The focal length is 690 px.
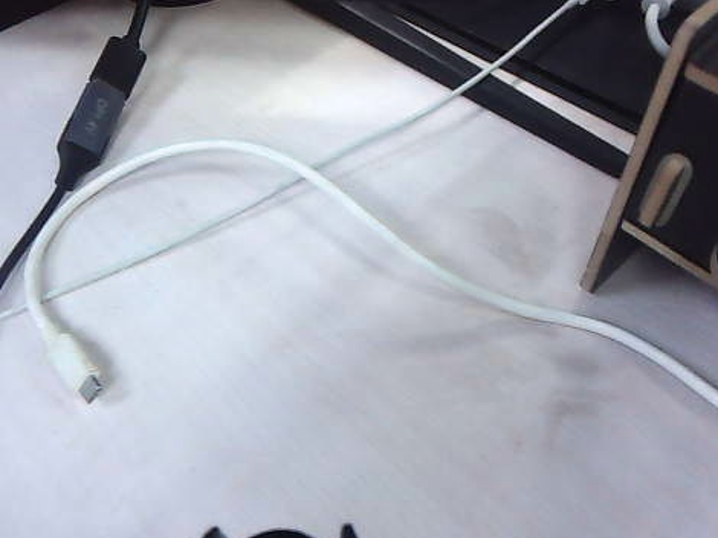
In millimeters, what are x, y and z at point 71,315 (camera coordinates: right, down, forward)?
(-115, 19, 278)

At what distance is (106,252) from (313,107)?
126 millimetres

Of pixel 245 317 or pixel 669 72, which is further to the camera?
pixel 245 317

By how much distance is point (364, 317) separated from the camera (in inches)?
10.73

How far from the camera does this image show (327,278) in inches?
11.21

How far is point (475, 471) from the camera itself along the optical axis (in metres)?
0.234

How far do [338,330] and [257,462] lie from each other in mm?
59

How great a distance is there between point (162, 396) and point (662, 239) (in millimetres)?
182

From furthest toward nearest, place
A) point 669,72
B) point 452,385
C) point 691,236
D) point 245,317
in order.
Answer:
1. point 245,317
2. point 452,385
3. point 691,236
4. point 669,72

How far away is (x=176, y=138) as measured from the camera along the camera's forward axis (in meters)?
0.340

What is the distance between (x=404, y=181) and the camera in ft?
1.041

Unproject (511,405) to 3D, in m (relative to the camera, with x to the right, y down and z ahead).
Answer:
(0.054, 0.049, 0.248)

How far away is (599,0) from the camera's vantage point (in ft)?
1.277

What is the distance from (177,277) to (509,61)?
20.1 cm

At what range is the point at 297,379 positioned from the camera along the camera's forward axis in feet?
0.843

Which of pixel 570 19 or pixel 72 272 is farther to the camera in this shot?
pixel 570 19

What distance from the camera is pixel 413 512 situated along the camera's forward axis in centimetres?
22.6

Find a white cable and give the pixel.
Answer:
(329,187)
